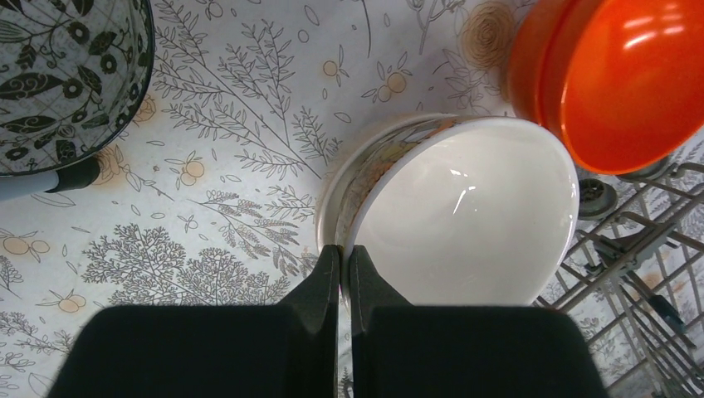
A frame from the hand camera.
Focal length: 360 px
The camera sees point <115, 36> at a depth of 15.6 centimeters.
The camera is separated from point <407, 46> by 21.1 centimeters.
The range from the camera to point <374, 102> is 22.0 centimeters.
The range from the camera to point <269, 294> is 25.9 centimeters.
In camera coordinates, point <688, 75> has a depth of 19.1 centimeters.
From the lens, point <645, 31> is about 18.7 centimeters away.
